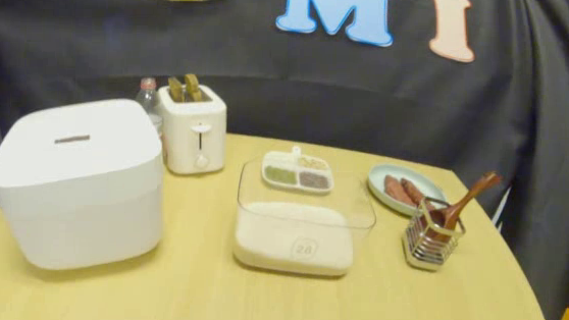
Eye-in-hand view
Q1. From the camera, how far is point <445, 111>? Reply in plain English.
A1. The distance between the lens and point <445, 111> is 87.7 centimeters.

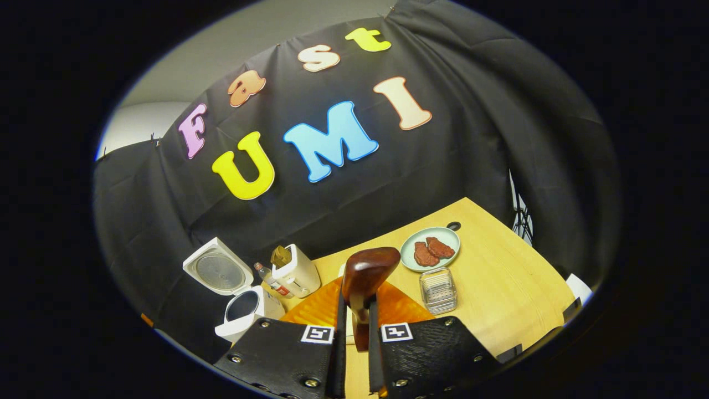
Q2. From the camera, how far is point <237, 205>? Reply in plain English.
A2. The distance between the lens and point <237, 205> is 76.3 centimeters.

